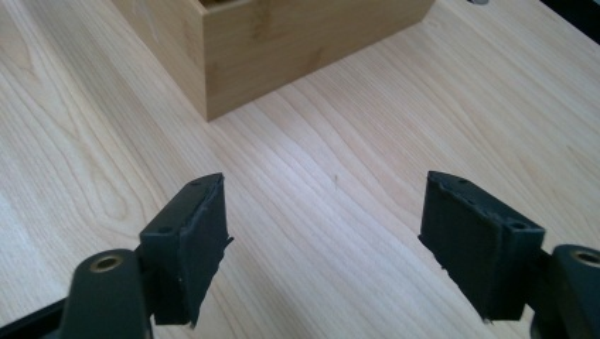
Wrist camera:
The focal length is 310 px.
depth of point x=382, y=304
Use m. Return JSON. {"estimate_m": 0.160}
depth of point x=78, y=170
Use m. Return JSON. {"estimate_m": 0.155}
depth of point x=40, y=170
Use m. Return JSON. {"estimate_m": 0.151}
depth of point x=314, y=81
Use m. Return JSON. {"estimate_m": 0.220}
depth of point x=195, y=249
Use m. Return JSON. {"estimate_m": 0.071}
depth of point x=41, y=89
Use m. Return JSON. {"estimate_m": 0.169}
